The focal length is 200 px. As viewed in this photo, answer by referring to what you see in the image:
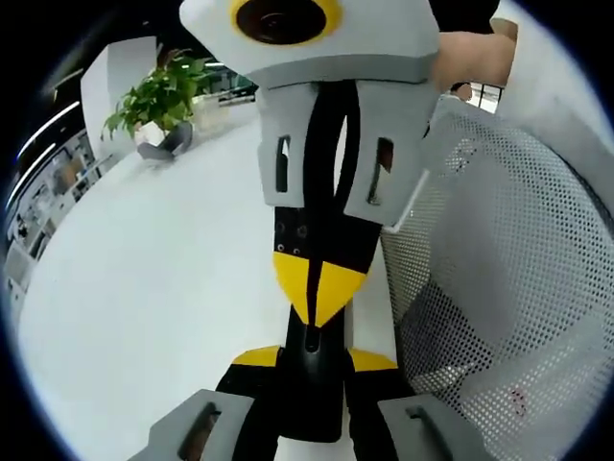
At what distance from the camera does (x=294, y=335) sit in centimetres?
11.0

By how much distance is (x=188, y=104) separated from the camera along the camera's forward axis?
1.185 ft

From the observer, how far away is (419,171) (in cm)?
6.4

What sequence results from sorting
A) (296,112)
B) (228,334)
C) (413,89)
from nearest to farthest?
(413,89), (296,112), (228,334)

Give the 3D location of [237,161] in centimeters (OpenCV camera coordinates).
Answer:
(-15.0, -16.0, 33.4)

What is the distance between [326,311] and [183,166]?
44.2 centimetres

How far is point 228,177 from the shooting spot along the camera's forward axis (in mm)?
292

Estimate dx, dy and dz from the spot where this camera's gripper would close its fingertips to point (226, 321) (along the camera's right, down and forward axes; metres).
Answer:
(-0.067, 0.006, 0.014)

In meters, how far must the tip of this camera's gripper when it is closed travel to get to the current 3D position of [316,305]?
0.021

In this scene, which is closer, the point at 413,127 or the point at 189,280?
the point at 413,127

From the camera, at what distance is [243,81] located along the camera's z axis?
1.086m

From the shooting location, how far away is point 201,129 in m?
0.439

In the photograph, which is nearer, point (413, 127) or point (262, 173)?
point (413, 127)

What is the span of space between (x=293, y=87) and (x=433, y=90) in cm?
5.6

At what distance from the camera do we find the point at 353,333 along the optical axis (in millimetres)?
133

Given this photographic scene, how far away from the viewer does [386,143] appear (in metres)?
0.066

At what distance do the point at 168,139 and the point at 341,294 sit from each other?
2.032 feet

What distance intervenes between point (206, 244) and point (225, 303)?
7.8 centimetres

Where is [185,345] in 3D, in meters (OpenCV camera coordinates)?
(-0.103, 0.076, 0.121)

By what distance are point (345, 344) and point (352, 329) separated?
1.2 centimetres

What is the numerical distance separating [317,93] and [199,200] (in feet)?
0.825

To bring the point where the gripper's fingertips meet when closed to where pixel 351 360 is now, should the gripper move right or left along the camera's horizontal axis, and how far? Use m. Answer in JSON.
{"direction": "right", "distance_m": 0.020}

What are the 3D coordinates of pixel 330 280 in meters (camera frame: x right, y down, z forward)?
(0.006, 0.016, 0.096)

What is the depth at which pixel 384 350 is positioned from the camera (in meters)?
0.124

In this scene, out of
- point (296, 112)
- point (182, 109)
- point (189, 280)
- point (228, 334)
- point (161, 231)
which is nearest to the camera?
point (296, 112)

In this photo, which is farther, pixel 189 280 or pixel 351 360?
pixel 189 280

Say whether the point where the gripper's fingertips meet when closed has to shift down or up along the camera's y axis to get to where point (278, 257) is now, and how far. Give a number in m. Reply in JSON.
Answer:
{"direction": "up", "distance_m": 0.045}
